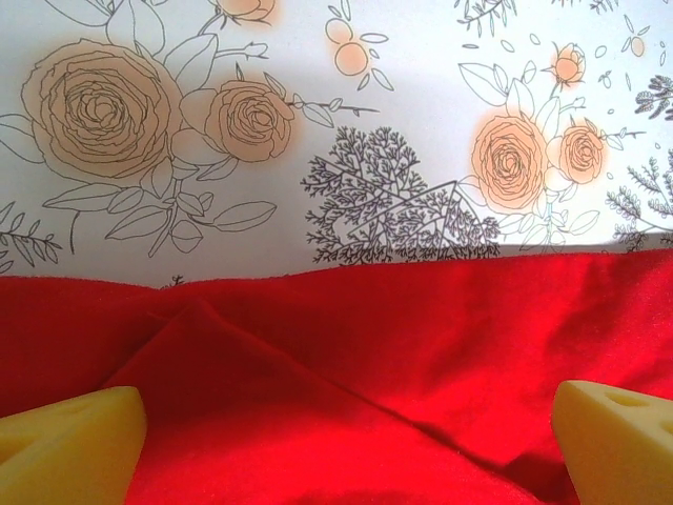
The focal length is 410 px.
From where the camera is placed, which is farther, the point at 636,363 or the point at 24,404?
the point at 636,363

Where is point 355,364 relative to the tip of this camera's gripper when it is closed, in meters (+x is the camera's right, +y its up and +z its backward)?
(0.003, 0.001, -0.027)

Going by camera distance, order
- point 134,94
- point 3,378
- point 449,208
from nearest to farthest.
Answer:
point 3,378 < point 134,94 < point 449,208

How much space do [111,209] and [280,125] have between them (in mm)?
57

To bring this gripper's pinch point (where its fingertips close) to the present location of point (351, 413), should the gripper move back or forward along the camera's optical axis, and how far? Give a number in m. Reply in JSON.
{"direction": "forward", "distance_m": 0.024}

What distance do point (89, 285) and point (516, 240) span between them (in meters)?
0.153

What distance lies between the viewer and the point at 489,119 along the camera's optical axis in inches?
6.46

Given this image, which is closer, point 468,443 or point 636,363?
point 468,443

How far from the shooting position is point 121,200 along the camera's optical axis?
0.118 m

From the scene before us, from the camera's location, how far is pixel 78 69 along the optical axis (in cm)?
11.3

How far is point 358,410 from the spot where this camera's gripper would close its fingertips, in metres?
0.027

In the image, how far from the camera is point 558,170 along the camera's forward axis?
0.584 ft

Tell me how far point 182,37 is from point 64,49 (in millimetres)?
32

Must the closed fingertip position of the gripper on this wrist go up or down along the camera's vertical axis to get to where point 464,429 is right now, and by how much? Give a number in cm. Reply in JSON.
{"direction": "down", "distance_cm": 2.3}

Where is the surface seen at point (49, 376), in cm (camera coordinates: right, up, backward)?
(-6.9, -2.9, -9.7)

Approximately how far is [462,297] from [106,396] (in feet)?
0.358

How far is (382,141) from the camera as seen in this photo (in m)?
0.147

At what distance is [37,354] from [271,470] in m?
0.067

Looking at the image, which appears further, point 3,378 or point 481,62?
point 481,62

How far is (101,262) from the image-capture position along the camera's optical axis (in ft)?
0.381

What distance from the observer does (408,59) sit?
0.494 ft

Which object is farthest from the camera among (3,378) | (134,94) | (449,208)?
(449,208)

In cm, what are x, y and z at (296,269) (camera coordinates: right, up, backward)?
(-1.5, -0.6, -13.7)

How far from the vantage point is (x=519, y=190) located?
6.71 inches

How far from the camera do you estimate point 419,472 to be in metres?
0.126

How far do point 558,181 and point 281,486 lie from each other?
0.530 feet

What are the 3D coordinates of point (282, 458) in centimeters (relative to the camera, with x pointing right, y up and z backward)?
(-1.6, -5.7, -11.4)
